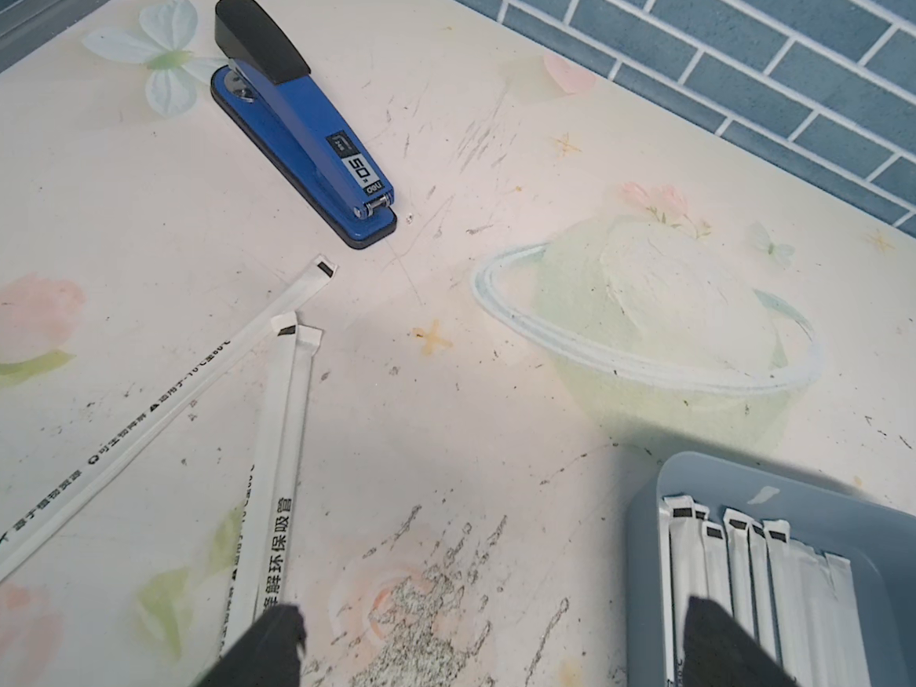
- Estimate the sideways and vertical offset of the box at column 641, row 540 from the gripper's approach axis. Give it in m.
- 0.076 m right, 0.126 m down
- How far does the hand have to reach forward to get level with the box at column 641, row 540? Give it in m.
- 0.123 m
